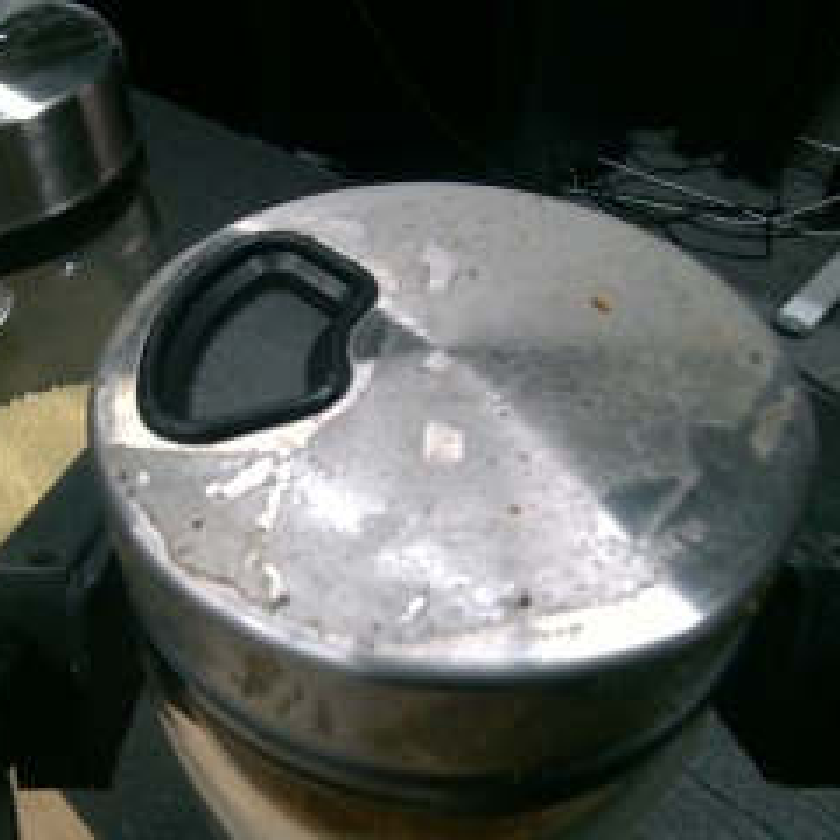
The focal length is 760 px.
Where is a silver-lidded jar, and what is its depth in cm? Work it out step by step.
Location: (453, 540)
Opposite edges: (110, 509), (803, 509)
Size in the image = 803 - 110 = 693 px
Physical size ≈ 5.4 cm
Depth = focal length × physical size / size in the image = 760 × 5.4 / 693 = 5.9 cm
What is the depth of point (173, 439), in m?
0.064
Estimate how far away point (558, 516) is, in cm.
5.8
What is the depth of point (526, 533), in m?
0.057
